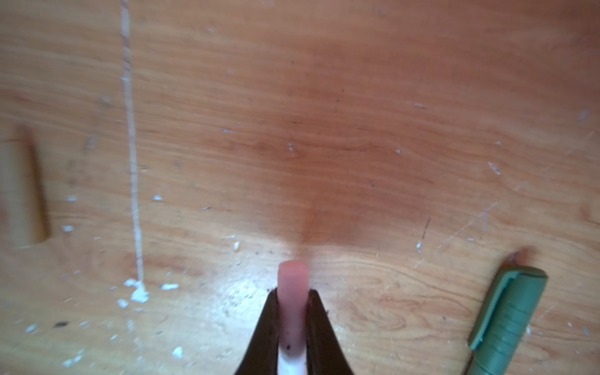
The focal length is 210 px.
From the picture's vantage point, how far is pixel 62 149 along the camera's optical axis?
0.125 meters

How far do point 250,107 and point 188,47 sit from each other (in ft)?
0.146

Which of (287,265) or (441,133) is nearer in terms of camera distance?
(287,265)

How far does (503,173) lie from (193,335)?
7.95 inches

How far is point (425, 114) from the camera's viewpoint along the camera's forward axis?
11.0 cm

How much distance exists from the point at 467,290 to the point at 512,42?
4.89 inches

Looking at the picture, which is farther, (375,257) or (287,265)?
(375,257)

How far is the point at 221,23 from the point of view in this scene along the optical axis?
0.111m

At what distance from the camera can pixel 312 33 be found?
0.108 meters

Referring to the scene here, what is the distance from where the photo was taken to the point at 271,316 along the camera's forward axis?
75 mm

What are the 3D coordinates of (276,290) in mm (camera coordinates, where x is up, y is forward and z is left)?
(-44, 91, 7)

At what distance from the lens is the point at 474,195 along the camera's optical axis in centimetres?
11.3

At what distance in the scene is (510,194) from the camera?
0.368 feet

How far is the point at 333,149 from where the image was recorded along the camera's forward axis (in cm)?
11.5

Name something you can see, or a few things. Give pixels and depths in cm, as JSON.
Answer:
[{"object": "table", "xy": [247, 292], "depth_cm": 12.9}]

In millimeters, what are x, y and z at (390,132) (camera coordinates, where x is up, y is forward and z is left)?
(24, 112, -52)

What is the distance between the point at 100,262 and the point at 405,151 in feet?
0.635
